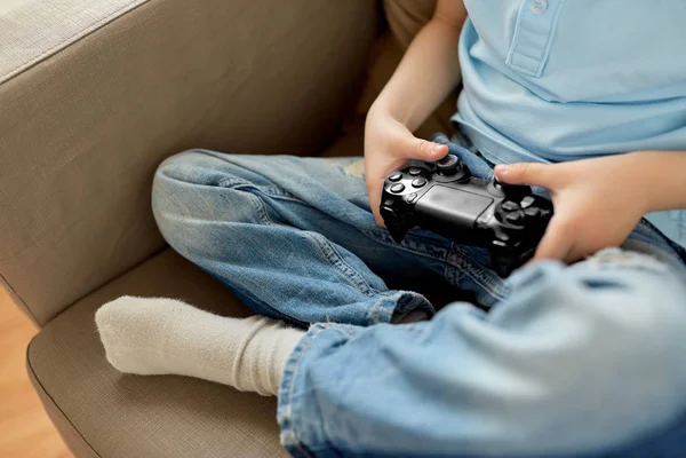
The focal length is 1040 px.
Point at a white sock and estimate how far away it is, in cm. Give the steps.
Pixel: (196, 342)
Edges: (97, 326), (287, 358)
Span in the image = sqrt((287 - 97)^2 + (358 - 326)^2) = 193 px
True span: about 18.3 cm
Distance = focal length * true span / span in the image = 1040 * 18.3 / 193 = 98.6 cm
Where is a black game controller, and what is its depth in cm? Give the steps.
Pixel: (465, 210)
Edges: (385, 187), (543, 233)
Span in the image = sqrt((543 - 385)^2 + (233 - 187)^2) = 165 px
True span: about 14.9 cm
Distance = focal length * true span / span in the image = 1040 * 14.9 / 165 = 93.9 cm
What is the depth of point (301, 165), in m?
1.117
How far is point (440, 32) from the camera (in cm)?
115.5
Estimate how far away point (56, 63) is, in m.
0.990
